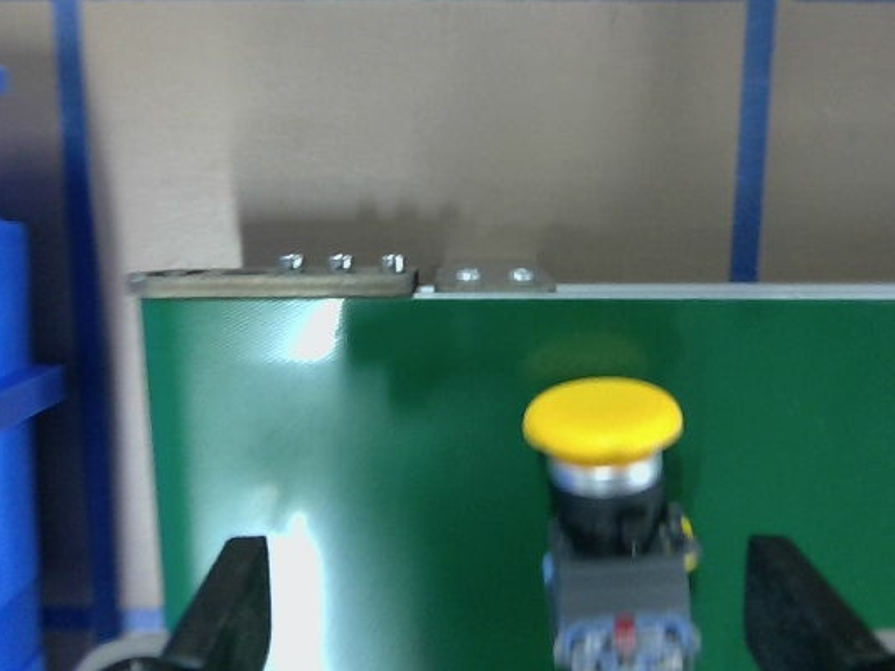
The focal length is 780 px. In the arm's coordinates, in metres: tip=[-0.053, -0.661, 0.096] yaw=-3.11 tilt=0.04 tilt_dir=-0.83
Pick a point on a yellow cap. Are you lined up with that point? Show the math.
Yellow cap: at (590, 420)
Where the gripper would land: (506, 455)
Error right in the picture ≈ 0.022 m
Error up in the picture ≈ 0.013 m
Picture right, in the arm's axes = (cos(yaw), sin(yaw)) = (cos(-3.11), sin(-3.11)) = (-1.000, -0.032)
Picture up, in the arm's axes = (-sin(yaw), cos(yaw)) = (0.032, -1.000)
Move = error right * picture right + error up * picture up = 0.022 * (-1.000, -0.032) + 0.013 * (0.032, -1.000) = (-0.022, -0.014) m
Goal = tip + move = (-0.053, -0.661) + (-0.022, -0.014) = (-0.075, -0.675) m
Length of the move = sqrt((-0.022)^2 + (-0.014)^2) = 0.026 m
Lined up (within 0.02 m)? 0.026 >= 0.02, so no
